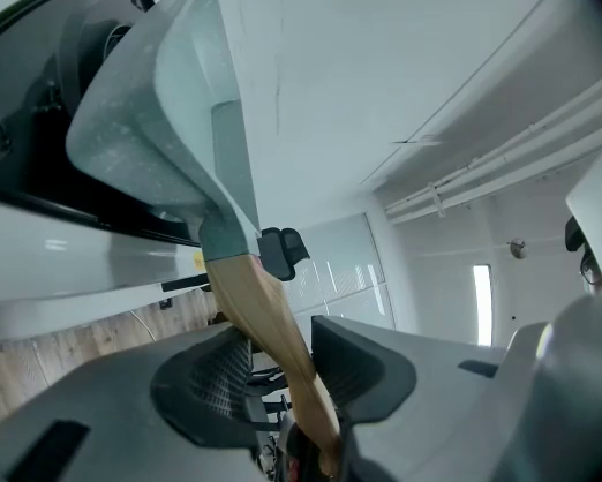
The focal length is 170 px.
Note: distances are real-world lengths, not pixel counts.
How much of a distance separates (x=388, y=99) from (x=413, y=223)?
8.466ft

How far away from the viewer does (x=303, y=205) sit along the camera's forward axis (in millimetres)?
2158

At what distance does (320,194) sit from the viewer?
194.1 cm

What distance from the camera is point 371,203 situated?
8.918 ft

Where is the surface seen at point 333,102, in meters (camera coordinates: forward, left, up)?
(0.675, -0.169, 0.638)

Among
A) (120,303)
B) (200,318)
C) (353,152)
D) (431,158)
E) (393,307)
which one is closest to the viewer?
(120,303)

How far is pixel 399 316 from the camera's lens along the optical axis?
260.9 centimetres

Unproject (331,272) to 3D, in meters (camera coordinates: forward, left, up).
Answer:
(2.506, -0.444, -0.458)

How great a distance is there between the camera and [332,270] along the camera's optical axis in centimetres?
251.2

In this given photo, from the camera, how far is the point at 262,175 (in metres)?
1.149

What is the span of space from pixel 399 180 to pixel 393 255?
3.899 feet

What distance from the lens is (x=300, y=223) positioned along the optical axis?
250.8 centimetres

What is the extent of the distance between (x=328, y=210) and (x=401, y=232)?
1.326 m

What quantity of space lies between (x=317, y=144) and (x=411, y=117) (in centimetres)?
68.9

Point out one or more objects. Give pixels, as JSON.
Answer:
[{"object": "handle", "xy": [266, 322]}, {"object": "pan", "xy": [163, 114]}]

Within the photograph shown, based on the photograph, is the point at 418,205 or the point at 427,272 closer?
the point at 418,205

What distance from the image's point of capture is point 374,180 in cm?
213.6

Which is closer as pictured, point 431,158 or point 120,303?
point 120,303
